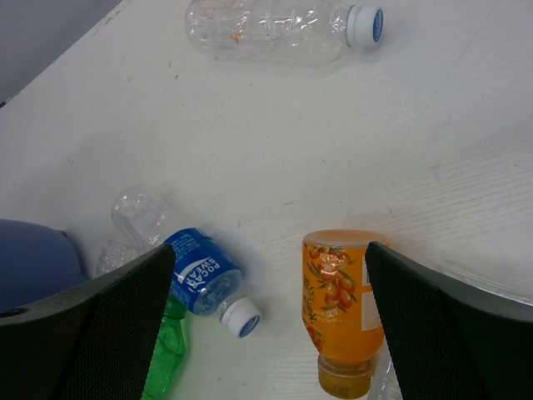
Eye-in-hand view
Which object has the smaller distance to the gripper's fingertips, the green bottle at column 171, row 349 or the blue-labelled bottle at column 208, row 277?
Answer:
the blue-labelled bottle
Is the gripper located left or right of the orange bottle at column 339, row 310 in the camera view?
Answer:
left
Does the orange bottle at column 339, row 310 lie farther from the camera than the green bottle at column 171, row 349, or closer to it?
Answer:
closer
